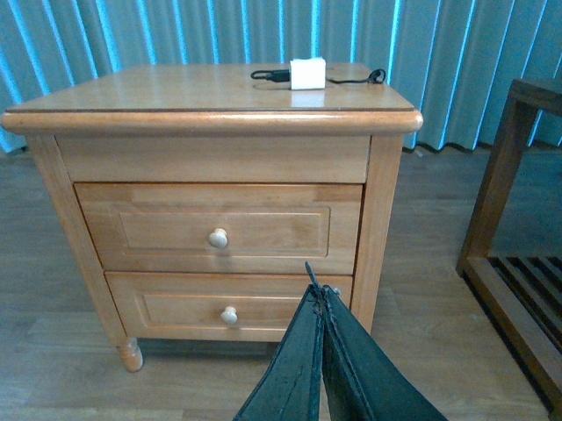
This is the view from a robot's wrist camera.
Input: How far does the point at (150, 159) sit from the charger at (307, 72), in millimetres? Don't guess: give unknown if it isn't shown.
Output: 235 millimetres.
